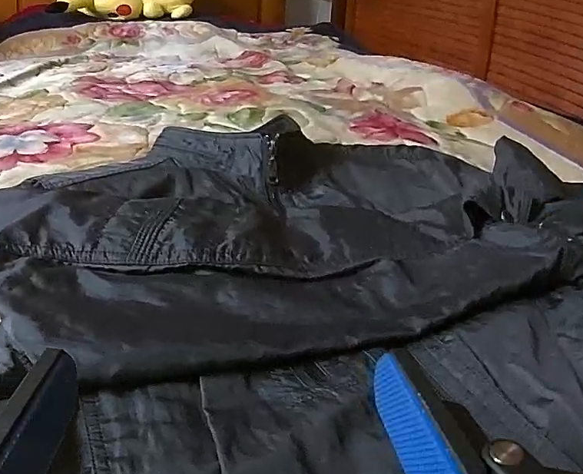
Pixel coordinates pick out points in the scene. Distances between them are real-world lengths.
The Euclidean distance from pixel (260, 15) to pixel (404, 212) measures 1536 mm.
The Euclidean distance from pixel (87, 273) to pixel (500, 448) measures 255 mm.
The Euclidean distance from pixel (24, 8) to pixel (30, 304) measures 1541 mm.
